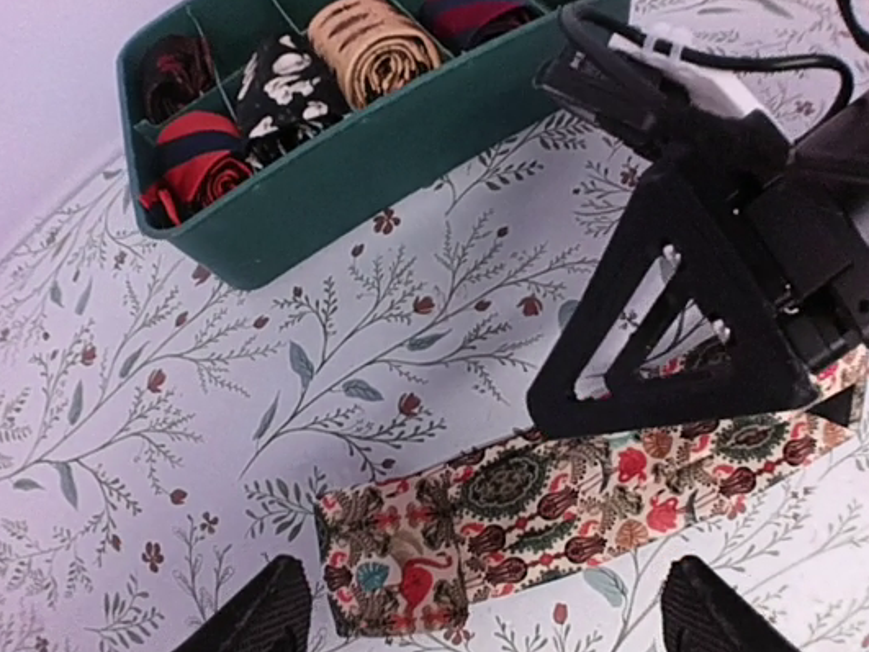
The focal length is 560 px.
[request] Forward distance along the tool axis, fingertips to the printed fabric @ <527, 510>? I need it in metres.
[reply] Approximately 0.106 m
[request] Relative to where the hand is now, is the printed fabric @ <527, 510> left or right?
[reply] Right
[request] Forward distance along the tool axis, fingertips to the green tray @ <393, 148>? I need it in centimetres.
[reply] Approximately 22.1 cm
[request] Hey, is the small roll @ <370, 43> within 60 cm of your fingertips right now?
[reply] Yes
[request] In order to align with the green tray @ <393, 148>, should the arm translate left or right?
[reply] Left
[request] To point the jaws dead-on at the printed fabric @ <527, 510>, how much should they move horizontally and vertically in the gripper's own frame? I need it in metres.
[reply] Right 0.018 m and down 0.090 m
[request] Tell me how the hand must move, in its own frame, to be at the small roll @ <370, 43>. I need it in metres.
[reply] Left 0.060 m, up 0.096 m and forward 0.234 m
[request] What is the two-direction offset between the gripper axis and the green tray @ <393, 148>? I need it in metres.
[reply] Left 0.048 m and up 0.041 m
